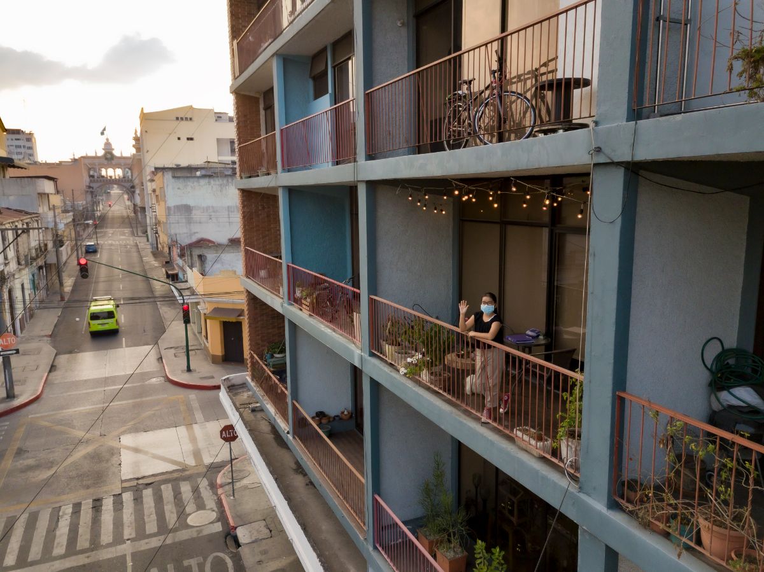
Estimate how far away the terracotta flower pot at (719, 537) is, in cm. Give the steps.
Edge pixels: (698, 523), (747, 541)
Physical size ~ 35.0 cm
Size in the image = sqrt((747 - 698)**2 + (541 - 523)**2) = 52 px
Focal length ~ 570 px
Depth = focal length * physical size / size in the image = 570 * 35.0 / 52 = 383.7 cm
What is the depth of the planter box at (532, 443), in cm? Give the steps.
Edge pixels: (513, 430), (550, 453)
Physical size ~ 40.7 cm
Size in the image = sqrt((550 - 513)**2 + (453 - 430)**2) = 44 px
Depth = focal length * physical size / size in the image = 570 * 40.7 / 44 = 527.2 cm
